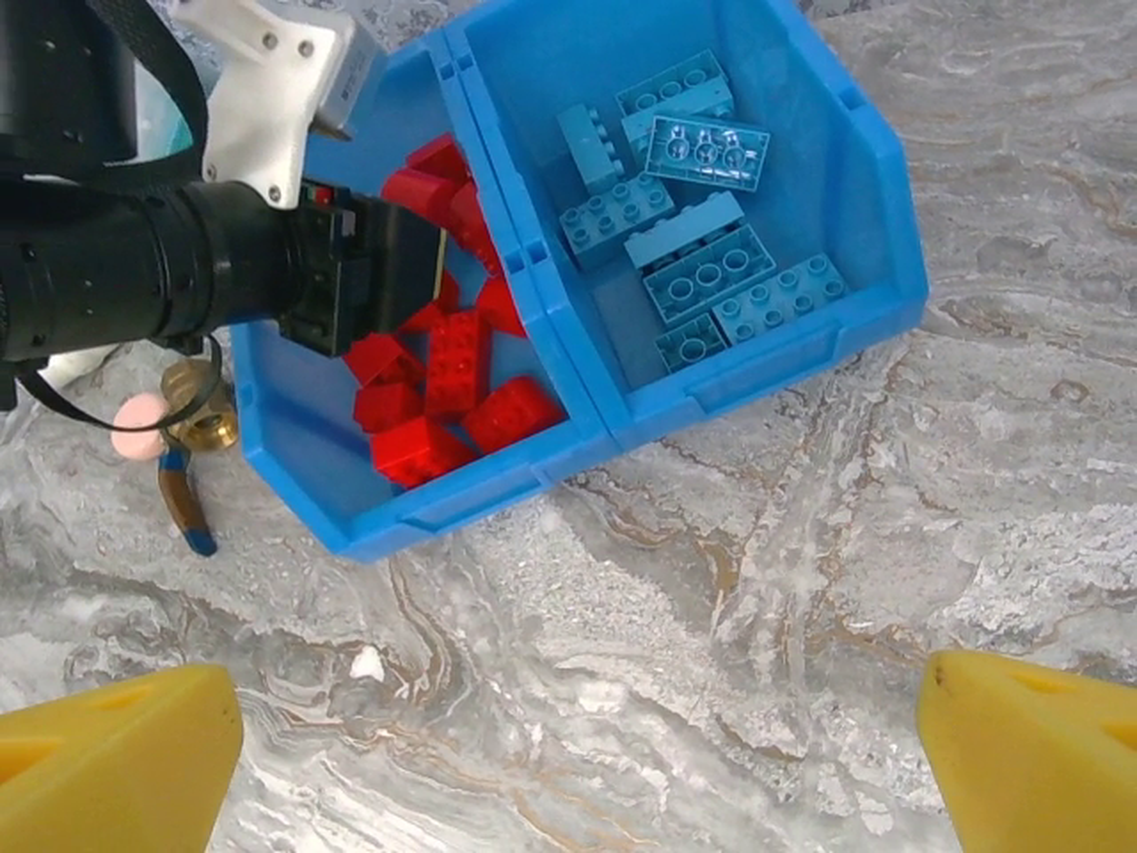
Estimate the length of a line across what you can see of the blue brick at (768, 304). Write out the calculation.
Real span ≈ 6.3 cm
Edges: (722, 327), (838, 272)
Span in pixels = √((838 − 722)² + (327 − 272)²) = 128 px
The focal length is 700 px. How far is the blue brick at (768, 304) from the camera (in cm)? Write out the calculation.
Distance from the camera = focal length × real span / span in pixels = 700 × 6.3 / 128 = 34.5 cm
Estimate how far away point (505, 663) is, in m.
0.355
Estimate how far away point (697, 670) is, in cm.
32.5
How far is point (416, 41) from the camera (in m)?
0.376
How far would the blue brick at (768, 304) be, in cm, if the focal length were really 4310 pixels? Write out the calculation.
Distance from the camera = focal length × real span / span in pixels = 4310 × 6.3 / 128 = 212.1 cm
